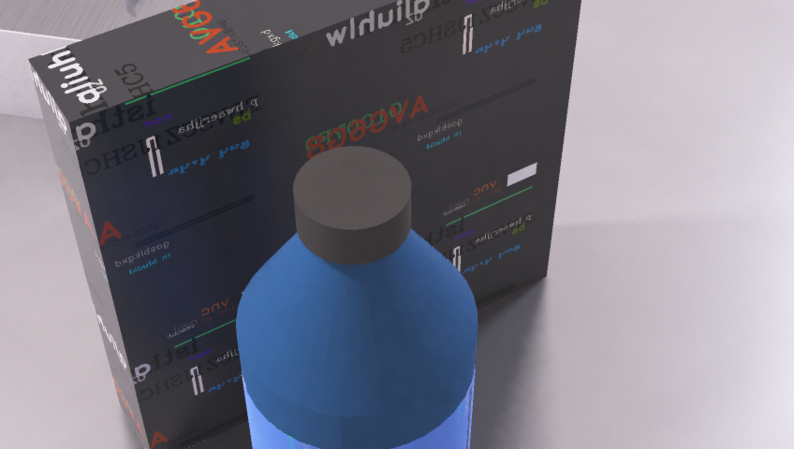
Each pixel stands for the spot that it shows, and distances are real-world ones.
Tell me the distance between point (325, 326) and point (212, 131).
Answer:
0.078 meters
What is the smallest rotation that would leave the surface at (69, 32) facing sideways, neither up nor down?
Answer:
90°
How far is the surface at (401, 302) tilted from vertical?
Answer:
32°
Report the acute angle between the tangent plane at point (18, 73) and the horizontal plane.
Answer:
90°
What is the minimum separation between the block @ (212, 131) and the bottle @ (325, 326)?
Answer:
0.030 meters
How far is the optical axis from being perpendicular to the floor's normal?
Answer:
47°
